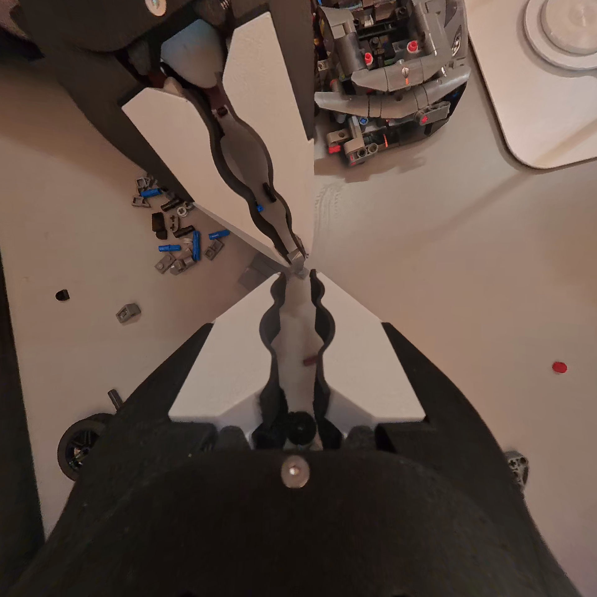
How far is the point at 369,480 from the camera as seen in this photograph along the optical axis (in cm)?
4.8

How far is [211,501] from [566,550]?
283 millimetres

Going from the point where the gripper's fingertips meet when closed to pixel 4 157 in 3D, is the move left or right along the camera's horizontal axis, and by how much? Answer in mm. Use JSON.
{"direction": "left", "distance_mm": 249}

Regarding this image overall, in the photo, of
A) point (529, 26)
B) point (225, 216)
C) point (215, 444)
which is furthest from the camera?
point (529, 26)

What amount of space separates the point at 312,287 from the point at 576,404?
22.7 centimetres

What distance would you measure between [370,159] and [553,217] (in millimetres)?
154

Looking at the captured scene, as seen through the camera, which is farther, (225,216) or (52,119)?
(52,119)

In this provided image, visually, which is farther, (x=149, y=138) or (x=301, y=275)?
(x=301, y=275)

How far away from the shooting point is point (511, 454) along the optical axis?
18.0cm

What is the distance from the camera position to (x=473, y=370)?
191mm

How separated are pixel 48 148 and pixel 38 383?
19.4cm

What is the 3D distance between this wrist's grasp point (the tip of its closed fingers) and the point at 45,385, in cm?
21.6

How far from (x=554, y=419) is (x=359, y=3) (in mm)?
328

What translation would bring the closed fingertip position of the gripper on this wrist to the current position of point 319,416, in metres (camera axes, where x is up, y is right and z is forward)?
(-0.103, 0.015, 0.035)

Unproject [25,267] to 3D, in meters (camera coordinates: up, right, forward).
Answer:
(0.025, -0.221, 0.203)

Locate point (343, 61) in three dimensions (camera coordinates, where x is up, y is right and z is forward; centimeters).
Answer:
(15.1, 2.9, 15.9)

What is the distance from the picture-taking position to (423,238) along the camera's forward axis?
202 mm

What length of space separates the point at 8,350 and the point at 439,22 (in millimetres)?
383

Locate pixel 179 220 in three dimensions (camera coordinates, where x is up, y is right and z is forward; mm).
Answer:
(64, -98, 205)

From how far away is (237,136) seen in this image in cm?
21.2

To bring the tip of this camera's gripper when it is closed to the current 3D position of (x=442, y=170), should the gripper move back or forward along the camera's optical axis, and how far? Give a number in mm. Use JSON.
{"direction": "forward", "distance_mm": 54}

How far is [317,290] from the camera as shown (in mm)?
120

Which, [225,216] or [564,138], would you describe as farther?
[564,138]

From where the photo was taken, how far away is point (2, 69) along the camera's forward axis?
220 mm

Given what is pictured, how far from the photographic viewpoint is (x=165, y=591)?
3.6 centimetres

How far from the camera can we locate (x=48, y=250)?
0.20m

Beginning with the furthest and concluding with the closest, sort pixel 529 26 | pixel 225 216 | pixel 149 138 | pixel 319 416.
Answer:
pixel 529 26 > pixel 319 416 > pixel 225 216 > pixel 149 138
